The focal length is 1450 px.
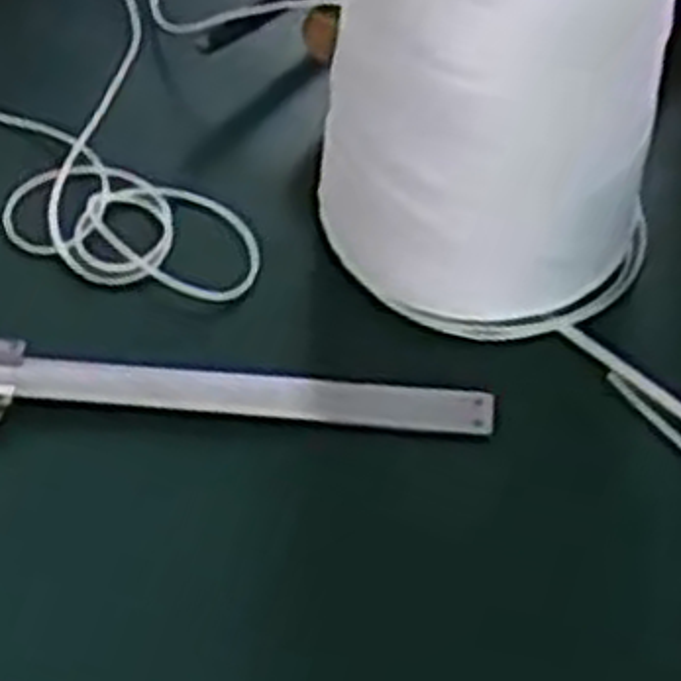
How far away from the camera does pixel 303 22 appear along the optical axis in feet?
1.816

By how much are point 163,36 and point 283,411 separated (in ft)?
0.629

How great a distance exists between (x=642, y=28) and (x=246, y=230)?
176mm

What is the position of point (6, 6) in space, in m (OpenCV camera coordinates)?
(-0.155, -0.156, 0.665)

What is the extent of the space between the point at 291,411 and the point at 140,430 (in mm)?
52

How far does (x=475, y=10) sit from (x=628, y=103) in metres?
0.062

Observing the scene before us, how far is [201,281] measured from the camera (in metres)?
0.519

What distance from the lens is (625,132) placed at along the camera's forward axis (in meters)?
0.449

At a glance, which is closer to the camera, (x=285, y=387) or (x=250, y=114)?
(x=285, y=387)

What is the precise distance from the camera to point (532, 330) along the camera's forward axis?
50.4cm

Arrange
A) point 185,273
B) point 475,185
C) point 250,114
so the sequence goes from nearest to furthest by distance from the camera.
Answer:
point 475,185, point 185,273, point 250,114

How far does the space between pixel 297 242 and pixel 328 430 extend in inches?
3.38

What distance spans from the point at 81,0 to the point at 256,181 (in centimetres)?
17.3

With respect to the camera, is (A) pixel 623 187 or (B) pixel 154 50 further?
(B) pixel 154 50

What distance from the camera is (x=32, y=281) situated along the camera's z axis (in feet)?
1.729

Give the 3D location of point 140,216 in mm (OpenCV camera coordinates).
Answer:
(-75, -47, 540)

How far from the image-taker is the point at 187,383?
491 millimetres

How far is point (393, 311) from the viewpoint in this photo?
50.9cm

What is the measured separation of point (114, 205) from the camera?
21.37 inches

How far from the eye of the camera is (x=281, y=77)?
0.571 meters

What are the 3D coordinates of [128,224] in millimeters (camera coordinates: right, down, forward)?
(-80, -44, 540)

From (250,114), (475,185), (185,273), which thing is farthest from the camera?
(250,114)

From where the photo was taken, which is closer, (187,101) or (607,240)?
(607,240)
